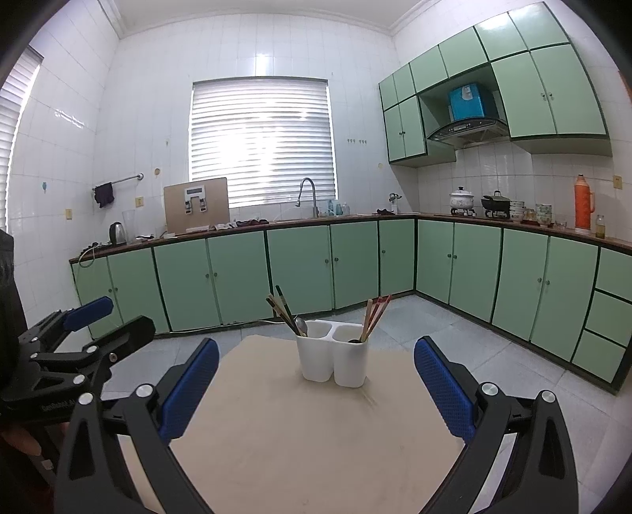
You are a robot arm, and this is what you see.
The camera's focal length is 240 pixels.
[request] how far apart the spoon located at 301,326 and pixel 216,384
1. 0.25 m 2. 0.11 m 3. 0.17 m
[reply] 1.
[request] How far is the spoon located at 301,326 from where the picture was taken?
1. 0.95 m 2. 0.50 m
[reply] 2.
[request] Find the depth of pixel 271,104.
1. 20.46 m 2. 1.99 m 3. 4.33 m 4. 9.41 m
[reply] 2.
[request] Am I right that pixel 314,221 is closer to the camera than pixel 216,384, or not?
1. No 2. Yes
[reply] 1.
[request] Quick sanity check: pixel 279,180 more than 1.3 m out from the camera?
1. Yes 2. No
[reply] 1.
